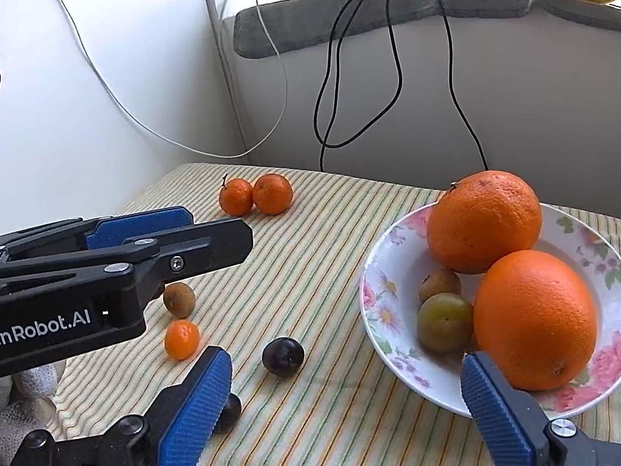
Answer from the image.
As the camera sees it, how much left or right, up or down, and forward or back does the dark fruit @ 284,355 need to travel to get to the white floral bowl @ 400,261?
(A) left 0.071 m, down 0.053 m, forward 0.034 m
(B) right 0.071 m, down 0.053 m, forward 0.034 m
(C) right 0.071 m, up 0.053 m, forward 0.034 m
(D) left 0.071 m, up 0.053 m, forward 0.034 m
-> C
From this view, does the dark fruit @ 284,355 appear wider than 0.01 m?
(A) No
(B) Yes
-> B
